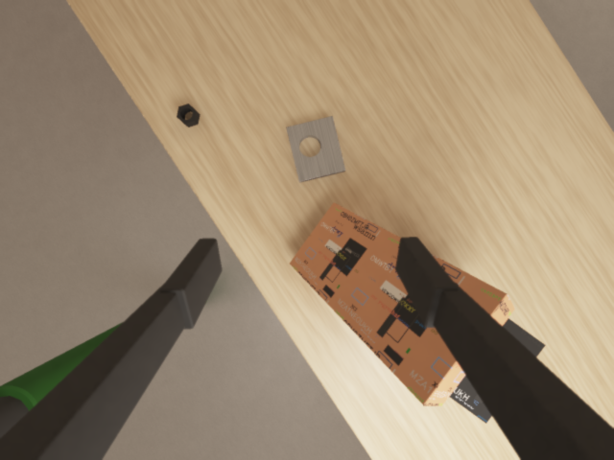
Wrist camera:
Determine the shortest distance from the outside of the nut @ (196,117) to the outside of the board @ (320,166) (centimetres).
approximately 12.7 centimeters
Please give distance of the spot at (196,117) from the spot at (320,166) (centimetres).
approximately 19.0 centimeters
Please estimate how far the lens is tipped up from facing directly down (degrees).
approximately 1 deg
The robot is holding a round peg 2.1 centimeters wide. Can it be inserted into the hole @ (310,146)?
yep
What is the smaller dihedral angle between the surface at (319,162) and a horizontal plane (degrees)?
approximately 0 deg
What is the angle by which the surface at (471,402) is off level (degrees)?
approximately 0 deg
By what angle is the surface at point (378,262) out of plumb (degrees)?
approximately 40 deg
